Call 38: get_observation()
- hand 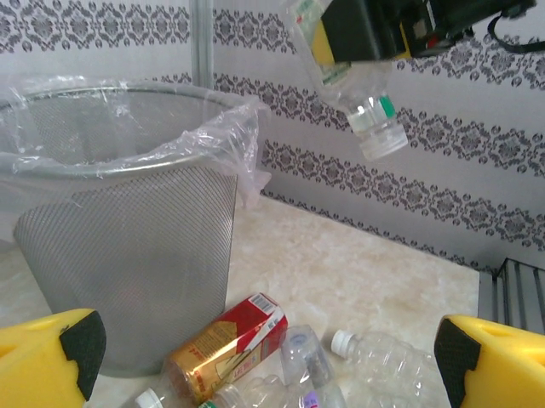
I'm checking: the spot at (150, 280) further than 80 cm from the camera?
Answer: Nope.
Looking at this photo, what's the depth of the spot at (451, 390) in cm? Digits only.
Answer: 9
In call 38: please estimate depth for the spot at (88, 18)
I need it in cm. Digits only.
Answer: 56
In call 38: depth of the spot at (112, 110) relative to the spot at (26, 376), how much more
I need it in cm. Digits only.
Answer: 37
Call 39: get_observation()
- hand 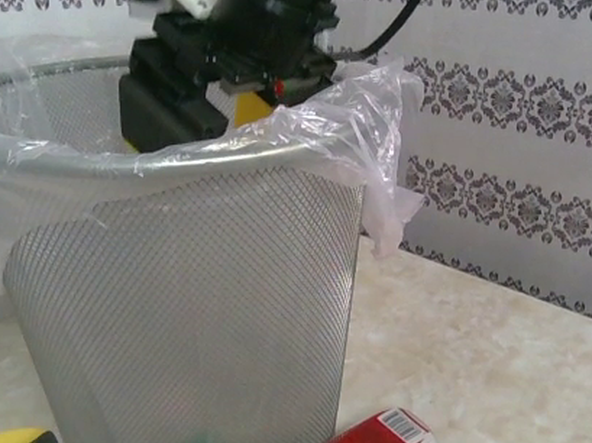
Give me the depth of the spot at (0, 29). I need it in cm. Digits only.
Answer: 56
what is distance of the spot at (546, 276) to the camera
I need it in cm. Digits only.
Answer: 72
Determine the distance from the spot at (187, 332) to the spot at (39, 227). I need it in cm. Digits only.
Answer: 9
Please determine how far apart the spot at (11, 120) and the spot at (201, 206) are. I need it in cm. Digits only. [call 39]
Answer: 20
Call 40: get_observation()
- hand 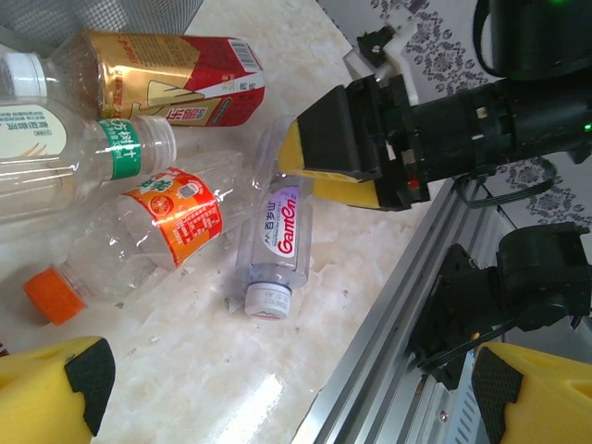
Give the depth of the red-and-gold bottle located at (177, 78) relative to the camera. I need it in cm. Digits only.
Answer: 26
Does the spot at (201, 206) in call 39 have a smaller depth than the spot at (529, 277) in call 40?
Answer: Yep.
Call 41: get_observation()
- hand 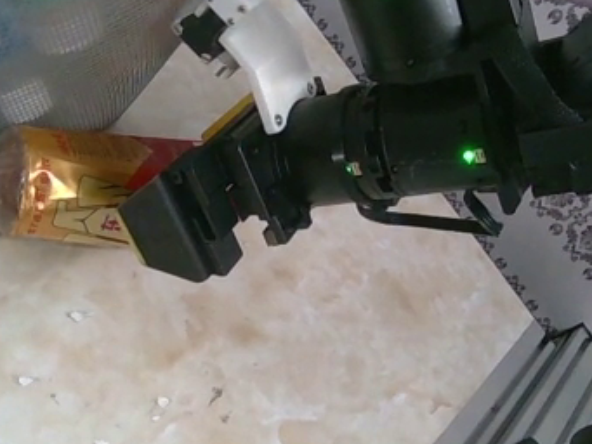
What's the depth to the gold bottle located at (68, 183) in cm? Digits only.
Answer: 37
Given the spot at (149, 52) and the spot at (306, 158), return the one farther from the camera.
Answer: spot at (149, 52)
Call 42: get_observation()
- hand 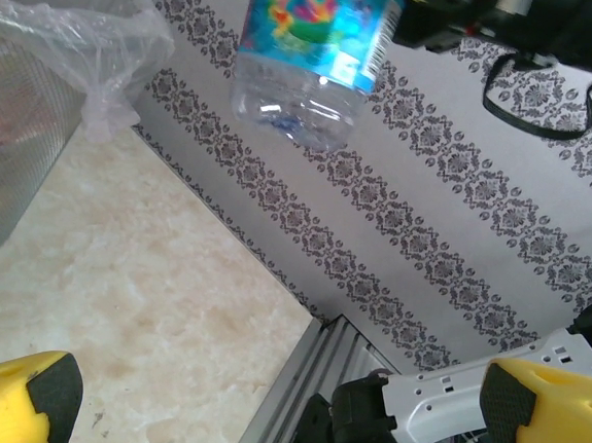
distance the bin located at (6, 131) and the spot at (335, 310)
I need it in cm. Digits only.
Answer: 62
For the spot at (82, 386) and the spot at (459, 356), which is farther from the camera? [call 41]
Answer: spot at (459, 356)
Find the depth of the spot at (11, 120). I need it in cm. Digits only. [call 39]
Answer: 39
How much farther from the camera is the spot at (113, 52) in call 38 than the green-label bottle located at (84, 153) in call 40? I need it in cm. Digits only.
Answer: 41
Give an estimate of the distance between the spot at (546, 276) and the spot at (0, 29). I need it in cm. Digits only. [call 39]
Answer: 67
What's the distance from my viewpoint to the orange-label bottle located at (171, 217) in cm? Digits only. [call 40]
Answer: 22
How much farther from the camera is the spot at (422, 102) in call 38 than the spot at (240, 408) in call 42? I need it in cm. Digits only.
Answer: 12
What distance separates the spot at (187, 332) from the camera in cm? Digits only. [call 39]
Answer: 30
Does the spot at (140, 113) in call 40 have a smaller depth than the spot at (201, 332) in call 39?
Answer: Yep.
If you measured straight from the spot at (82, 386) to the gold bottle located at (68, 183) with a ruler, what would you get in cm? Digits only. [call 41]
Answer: 12
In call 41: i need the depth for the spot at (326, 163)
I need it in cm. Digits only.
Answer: 33
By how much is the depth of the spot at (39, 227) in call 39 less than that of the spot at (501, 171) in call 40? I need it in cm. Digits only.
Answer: 35
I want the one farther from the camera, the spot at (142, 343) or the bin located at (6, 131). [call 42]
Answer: spot at (142, 343)
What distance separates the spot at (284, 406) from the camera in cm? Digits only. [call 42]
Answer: 53
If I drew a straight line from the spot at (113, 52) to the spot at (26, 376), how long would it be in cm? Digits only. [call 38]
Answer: 68
